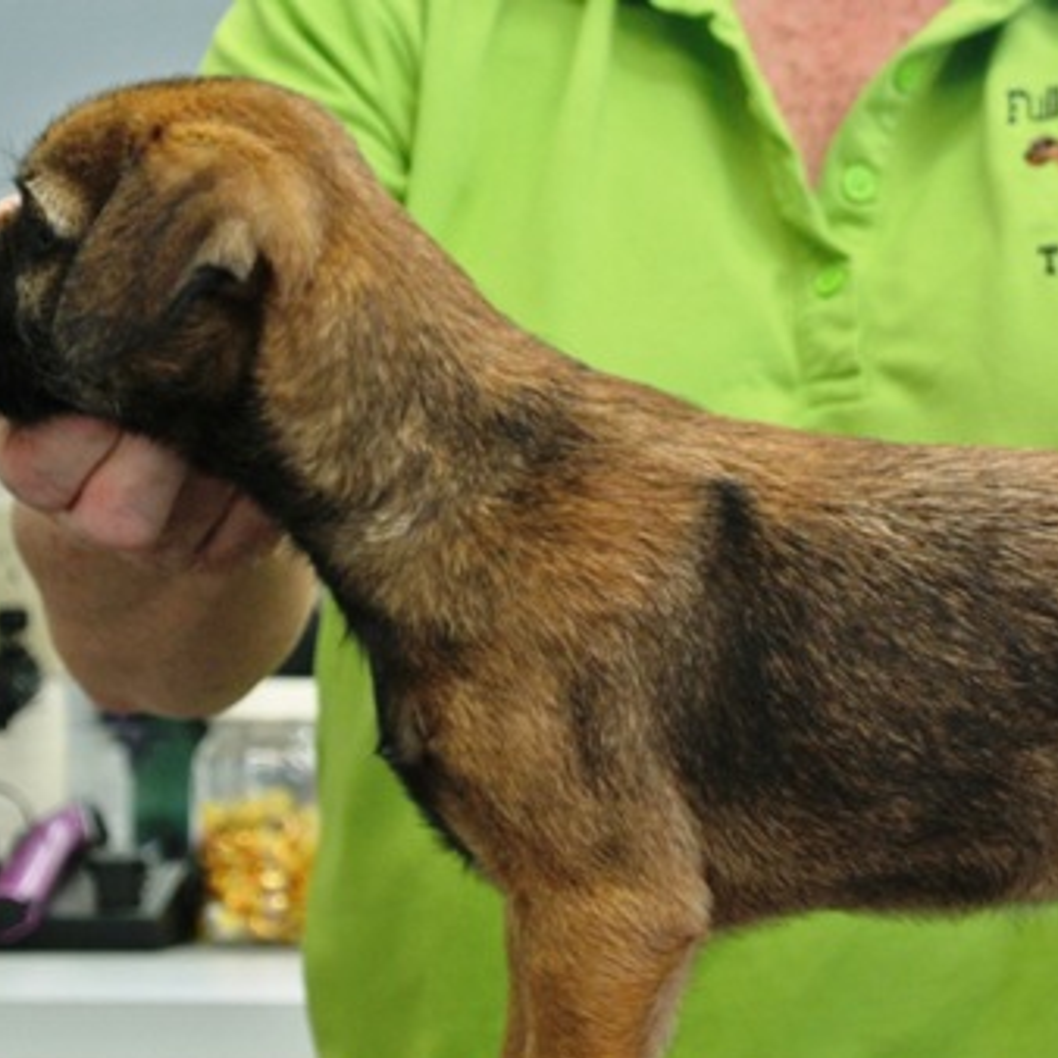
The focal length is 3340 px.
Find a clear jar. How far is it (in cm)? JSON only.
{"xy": [258, 815], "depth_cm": 188.6}
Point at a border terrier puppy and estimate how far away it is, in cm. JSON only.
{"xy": [840, 671], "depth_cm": 93.8}
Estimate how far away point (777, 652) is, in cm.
93.7
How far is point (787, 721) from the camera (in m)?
0.939
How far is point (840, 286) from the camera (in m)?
1.177
